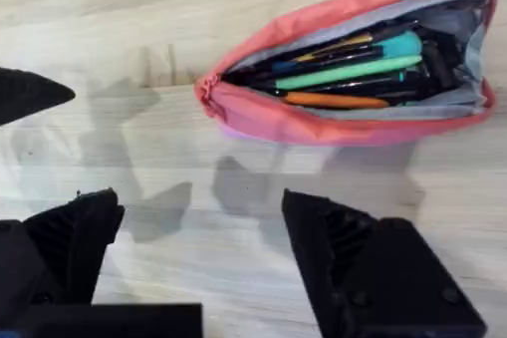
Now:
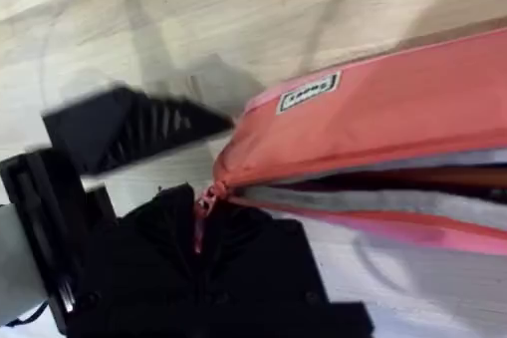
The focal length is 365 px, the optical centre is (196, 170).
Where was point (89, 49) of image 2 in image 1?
[88, 19]
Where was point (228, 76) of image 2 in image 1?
[197, 45]
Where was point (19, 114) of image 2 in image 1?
hidden
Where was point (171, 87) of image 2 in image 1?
[152, 51]
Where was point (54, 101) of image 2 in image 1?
[45, 59]
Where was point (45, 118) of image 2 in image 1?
moved
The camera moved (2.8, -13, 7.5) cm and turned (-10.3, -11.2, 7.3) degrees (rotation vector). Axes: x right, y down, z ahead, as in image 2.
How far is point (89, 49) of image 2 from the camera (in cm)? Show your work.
In image 1: (88, 19)
Lens distortion: small
Corrected for the turn = (88, 19) rotated by (10.3, 11.2, -7.3) degrees = (133, -44)
Shift in y = -44 - 49 = -93 px
Pixels from centre = -44 - 170 = -214 px
Depth = (focal length · move down - pixels from centre · move ahead) / shift = (365 · (-13) - (-214) · 7.5) / (-93) = (-4745 - (-1605)) / (-93) = -3140 / (-93) = 33.8 cm
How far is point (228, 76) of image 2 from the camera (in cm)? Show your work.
In image 1: (197, 45)
Lens distortion: small
Corrected for the turn = (197, 45) rotated by (10.3, 11.2, -7.3) degrees = (250, -41)
Shift in y = -41 - 76 = -117 px
Pixels from centre = -41 - 170 = -211 px
Depth = (focal length · move down - pixels from centre · move ahead) / shift = (365 · (-13) - (-211) · 7.5) / (-117) = (-4745 - (-1582.5)) / (-117) = -3162.5 / (-117) = 27.0 cm
